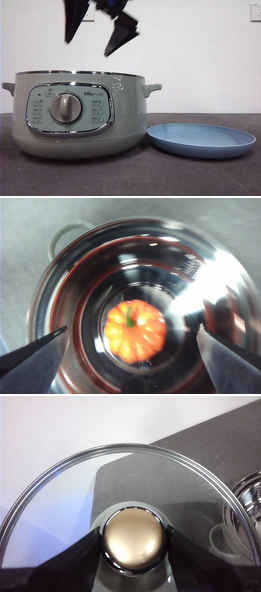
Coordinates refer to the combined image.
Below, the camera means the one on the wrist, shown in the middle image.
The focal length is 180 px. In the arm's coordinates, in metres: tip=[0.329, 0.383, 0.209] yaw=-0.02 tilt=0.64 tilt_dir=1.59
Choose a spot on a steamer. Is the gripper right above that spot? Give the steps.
Steamer: pixel (91, 283)
Spot straight below the gripper: (135, 337)
Error right in the image ~ -0.059 m
Error up in the image ~ 0.071 m
Image right, in the arm's axes = (cos(yaw), sin(yaw)) = (cos(-0.02), sin(-0.02)) = (1.000, -0.020)
Image up, in the arm's axes = (-sin(yaw), cos(yaw)) = (0.020, 1.000)
Move = error right * image right + error up * image up = -0.059 * (1.000, -0.020) + 0.071 * (0.020, 1.000) = (-0.058, 0.072) m
New position = tip + move = (0.329, 0.383) + (-0.058, 0.072) = (0.271, 0.455) m
Distance to move = sqrt((-0.058)**2 + 0.072**2) = 0.092 m
Lined up (within 0.02 m)? 0.092 >= 0.02, so no
